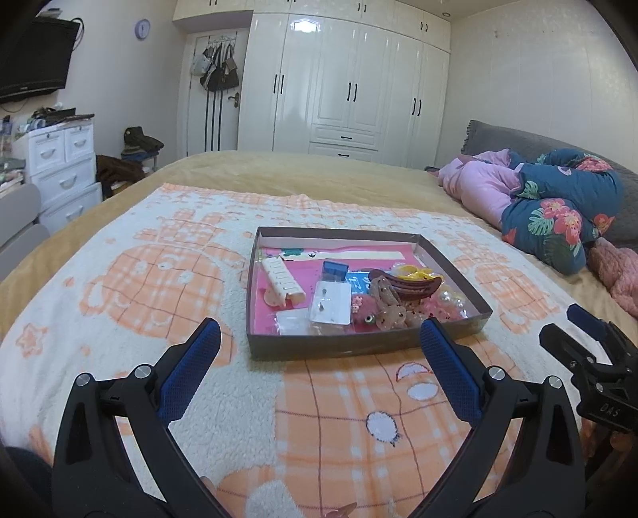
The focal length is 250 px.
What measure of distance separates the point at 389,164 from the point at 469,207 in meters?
2.013

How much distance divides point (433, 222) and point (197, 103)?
3231 millimetres

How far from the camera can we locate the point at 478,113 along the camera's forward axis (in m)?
1.812

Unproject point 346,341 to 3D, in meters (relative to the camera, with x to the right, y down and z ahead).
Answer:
(0.026, 0.081, 0.216)

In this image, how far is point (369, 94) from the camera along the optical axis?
2.256m

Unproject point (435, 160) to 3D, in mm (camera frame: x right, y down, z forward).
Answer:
(1466, -1168, 2686)

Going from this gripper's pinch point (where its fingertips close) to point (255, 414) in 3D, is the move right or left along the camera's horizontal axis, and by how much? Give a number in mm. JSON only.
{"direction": "left", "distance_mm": 50}

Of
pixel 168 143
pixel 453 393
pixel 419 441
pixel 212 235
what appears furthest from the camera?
pixel 168 143

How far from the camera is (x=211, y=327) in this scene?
0.314 feet

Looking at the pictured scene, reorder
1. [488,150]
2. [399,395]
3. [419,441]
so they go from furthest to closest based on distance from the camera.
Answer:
1. [488,150]
2. [399,395]
3. [419,441]

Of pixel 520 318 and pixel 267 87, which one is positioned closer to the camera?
pixel 520 318

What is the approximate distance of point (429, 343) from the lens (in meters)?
0.097

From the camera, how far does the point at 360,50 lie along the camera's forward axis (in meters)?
1.977

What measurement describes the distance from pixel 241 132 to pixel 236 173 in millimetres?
1825

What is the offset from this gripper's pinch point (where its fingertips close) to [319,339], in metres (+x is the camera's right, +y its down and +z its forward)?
(0.001, 0.041, 0.078)

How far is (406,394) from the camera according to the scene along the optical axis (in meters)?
0.192

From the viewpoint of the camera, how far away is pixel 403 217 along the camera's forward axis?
63.3 centimetres

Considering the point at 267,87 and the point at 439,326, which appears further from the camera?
the point at 267,87

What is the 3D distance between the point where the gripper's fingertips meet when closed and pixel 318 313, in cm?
11.0

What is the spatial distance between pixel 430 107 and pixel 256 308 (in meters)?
3.096

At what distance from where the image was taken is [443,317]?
29.1 centimetres

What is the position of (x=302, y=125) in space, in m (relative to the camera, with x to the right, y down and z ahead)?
(-0.172, -1.373, 2.383)

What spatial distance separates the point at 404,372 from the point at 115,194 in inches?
67.20

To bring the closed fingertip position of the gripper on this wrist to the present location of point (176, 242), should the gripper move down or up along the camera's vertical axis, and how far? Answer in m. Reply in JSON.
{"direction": "up", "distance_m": 0.055}

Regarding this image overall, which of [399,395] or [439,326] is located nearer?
[439,326]

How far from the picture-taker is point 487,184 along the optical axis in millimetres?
772

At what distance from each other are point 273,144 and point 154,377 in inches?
106.99
